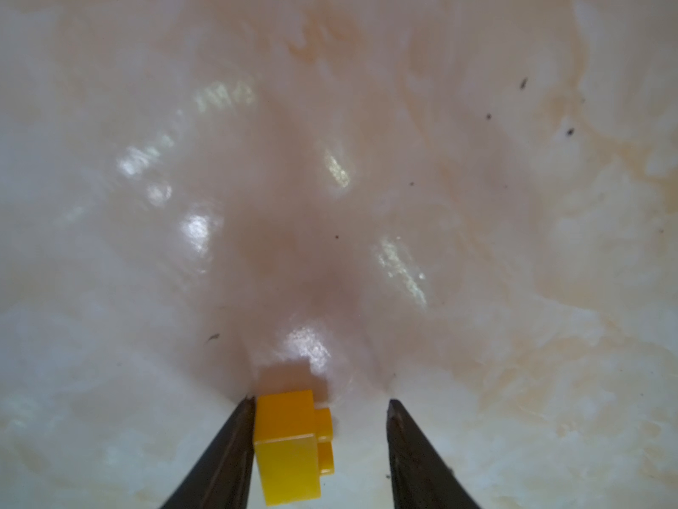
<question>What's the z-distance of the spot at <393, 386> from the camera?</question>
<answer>approximately 10.5cm</answer>
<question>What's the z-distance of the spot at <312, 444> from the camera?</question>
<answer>approximately 8.8cm</answer>
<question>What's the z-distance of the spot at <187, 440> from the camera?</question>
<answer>approximately 10.1cm</answer>
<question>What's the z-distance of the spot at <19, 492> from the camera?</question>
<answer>approximately 9.8cm</answer>
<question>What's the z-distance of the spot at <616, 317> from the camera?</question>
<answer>approximately 10.8cm</answer>
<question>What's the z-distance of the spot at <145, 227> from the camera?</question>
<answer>approximately 7.0cm</answer>
